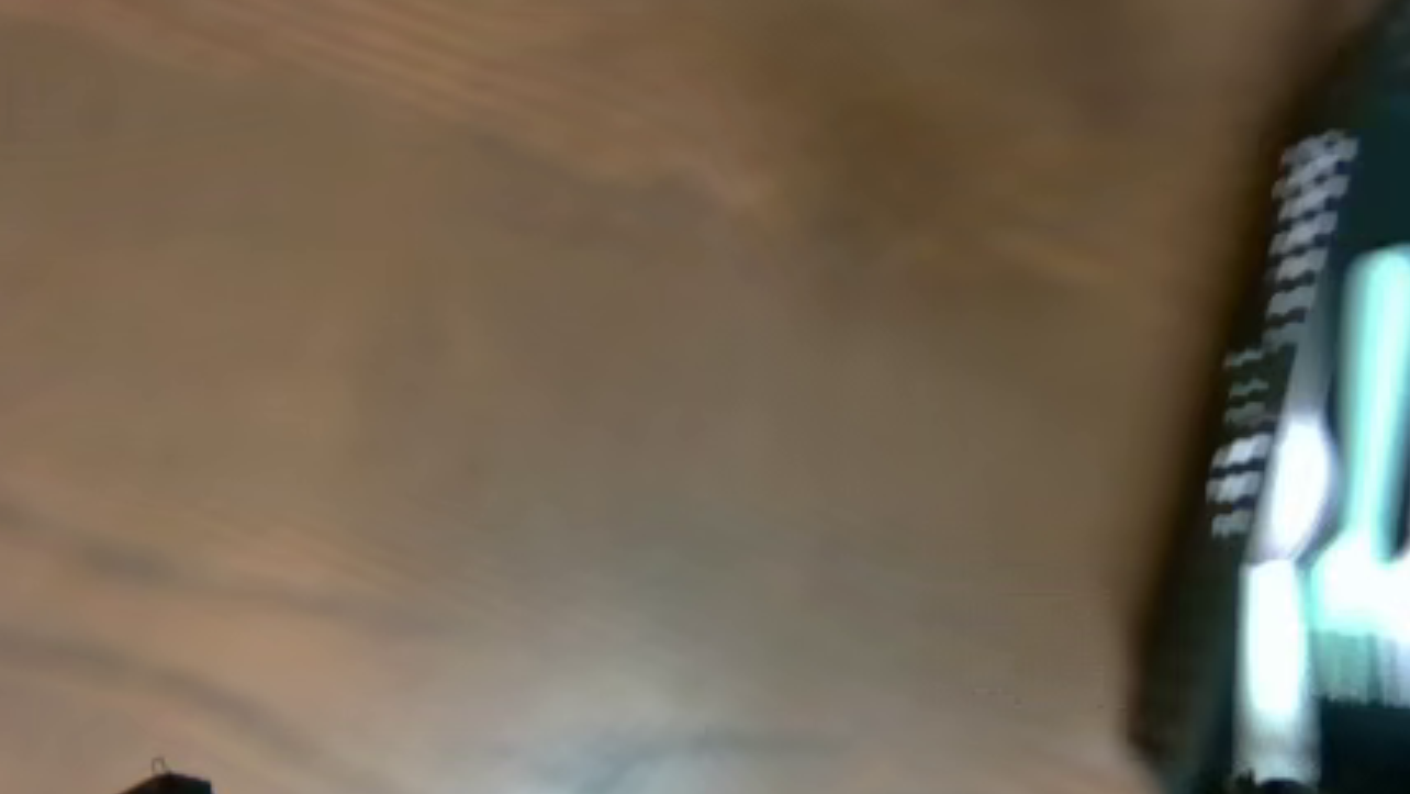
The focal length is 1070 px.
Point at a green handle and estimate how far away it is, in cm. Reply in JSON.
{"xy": [1381, 294], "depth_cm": 37.9}
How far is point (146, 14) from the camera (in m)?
0.420
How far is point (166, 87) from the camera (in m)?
0.418
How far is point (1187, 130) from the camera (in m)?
0.393
